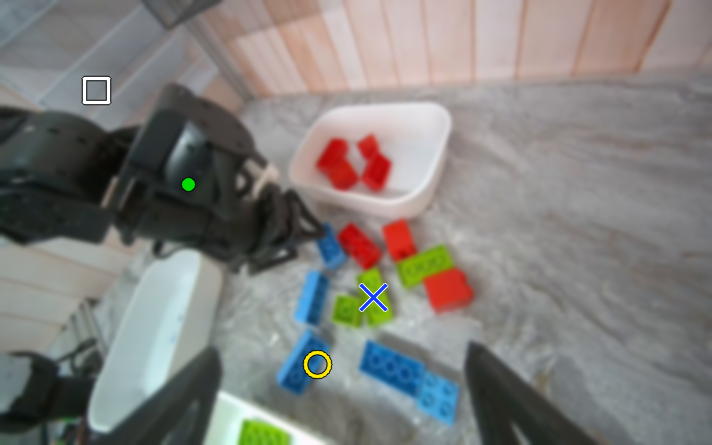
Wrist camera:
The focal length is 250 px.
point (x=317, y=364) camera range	305 millimetres
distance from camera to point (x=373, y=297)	316 millimetres
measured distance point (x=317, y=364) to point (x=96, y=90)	734 millimetres
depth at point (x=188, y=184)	192 millimetres
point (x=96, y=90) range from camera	565 millimetres
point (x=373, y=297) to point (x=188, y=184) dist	235 millimetres
